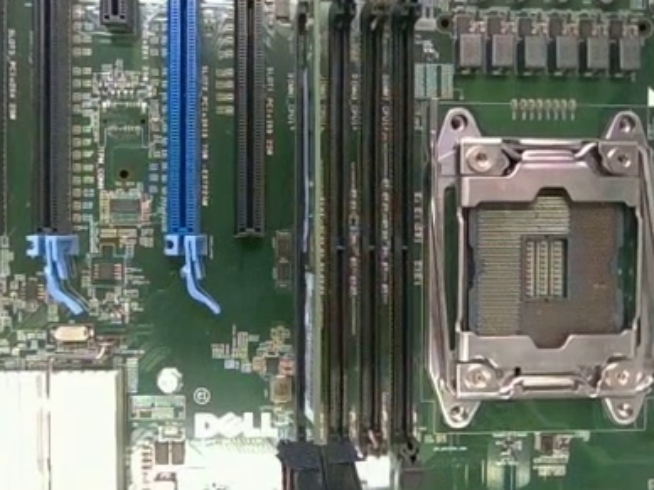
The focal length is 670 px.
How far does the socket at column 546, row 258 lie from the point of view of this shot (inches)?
The socket at column 546, row 258 appears at a camera distance of 8.6 inches.
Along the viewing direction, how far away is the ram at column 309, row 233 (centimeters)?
Seen from the camera, the ram at column 309, row 233 lies at a depth of 20.5 centimeters.
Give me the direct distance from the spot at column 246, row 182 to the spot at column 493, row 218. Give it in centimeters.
Between the spot at column 246, row 182 and the spot at column 493, row 218, the distance is 7.9 centimeters.
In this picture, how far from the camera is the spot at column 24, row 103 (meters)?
The distance from the camera to the spot at column 24, row 103 is 0.204 meters.
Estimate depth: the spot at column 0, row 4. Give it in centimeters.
The camera is separated from the spot at column 0, row 4 by 20.3 centimeters.
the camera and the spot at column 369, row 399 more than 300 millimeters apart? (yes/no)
No
